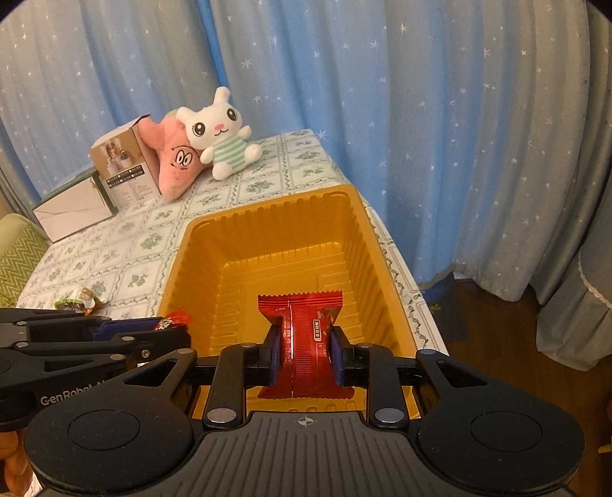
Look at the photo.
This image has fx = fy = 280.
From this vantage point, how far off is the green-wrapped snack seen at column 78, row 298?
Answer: 35.9 centimeters
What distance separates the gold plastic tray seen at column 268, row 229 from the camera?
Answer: 35.5 centimeters
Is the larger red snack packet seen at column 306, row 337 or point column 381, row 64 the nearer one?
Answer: the larger red snack packet seen at column 306, row 337
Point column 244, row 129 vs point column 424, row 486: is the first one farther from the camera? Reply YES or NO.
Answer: YES
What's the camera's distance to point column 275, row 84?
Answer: 62.1 centimeters
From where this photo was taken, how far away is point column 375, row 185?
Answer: 85.8 centimeters
